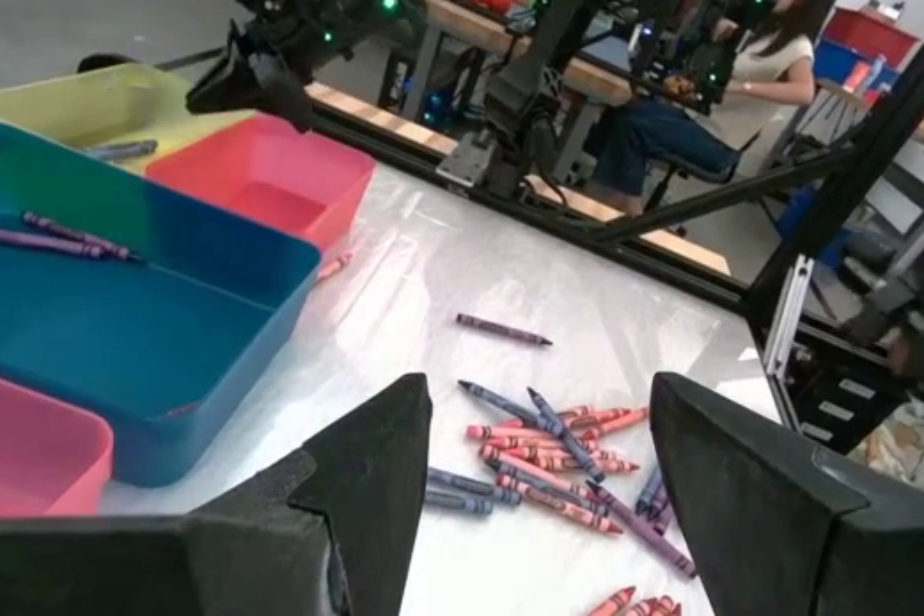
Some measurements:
Q: Question for the scene: gripper goes 20cm ahead in its facing direction — is the blue crayon at 563,432 still beyond it? Return a boolean.
A: true
Q: left or right for the pink tray at 11,448
A: left
Q: How far does the TCP still need to travel forward to reach the level of the pink tray at 11,448, in cm? No need to be exact.
A: roughly 14cm
Q: what sideways move puts the gripper in line with the blue crayon at 563,432, in cm? No need to be exact.
A: 5cm right
Q: From the camera's perspective on the wrist, up or down to point at the pink tray at 11,448?
A: down
Q: Tell me whether the blue crayon at 563,432 is above or below the gripper axis in the wrist view, and how far. I need it in cm. No need to be exact.
A: 19cm down
